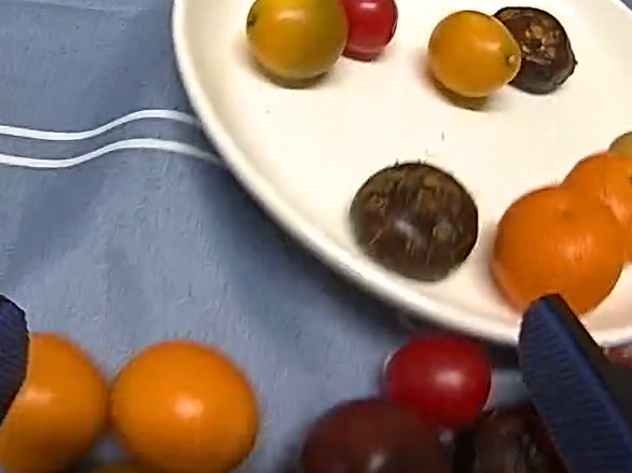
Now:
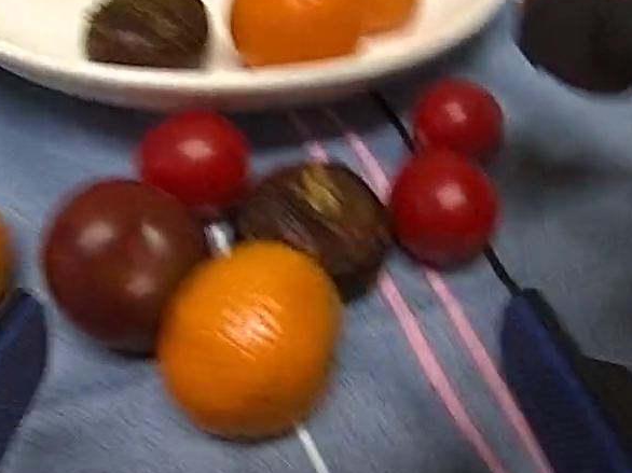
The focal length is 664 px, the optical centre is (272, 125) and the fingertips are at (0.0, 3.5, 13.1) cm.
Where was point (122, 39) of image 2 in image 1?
[401, 231]
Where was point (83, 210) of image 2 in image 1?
[362, 433]
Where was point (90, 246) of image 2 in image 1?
[366, 471]
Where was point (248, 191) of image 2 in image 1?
[482, 424]
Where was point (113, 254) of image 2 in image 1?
out of view
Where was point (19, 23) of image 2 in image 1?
[281, 153]
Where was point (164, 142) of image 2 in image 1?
[420, 359]
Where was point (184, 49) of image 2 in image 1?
[453, 258]
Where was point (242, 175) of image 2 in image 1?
[481, 409]
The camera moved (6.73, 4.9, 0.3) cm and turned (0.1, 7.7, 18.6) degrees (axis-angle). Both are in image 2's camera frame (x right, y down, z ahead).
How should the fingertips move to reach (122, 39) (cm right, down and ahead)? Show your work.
Same point in image 1: (401, 231)
Lens distortion: small
With the camera's turn undone = (401, 231) rotated by (-0.1, -7.7, -18.6) degrees = (338, 198)
Parallax in x = 338 - 122 = 216 px
Pixels from centre = 338 - 272 = 66 px
Depth = (focal length * move right - pixels from centre * move ahead) / parallax = (664 * 6.73 - 66 * 0.3) / 216 = (4468.72 - 19.8) / 216 = 4448.92 / 216 = 20.6 cm
Right of the camera ~ -4.8 cm
Down from the camera ~ -2.8 cm
From the fingertips = (right, down, depth) - fingertips = (-4.8, -2.8, 20.6) - (0.0, 3.5, 13.1) = (-4.8, -6.3, 7.5) cm
Between the fingers? no
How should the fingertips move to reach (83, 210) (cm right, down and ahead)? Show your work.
Same point in image 1: (362, 433)
Lens distortion: too large to triangulate
Estimated depth ~ 14.2 cm
Right of the camera ~ -4.2 cm
Down from the camera ~ 1.9 cm
From the fingertips = (right, down, depth) - fingertips = (-4.2, 1.9, 14.2) - (0.0, 3.5, 13.1) = (-4.2, -1.6, 1.1) cm
Between the fingers? no
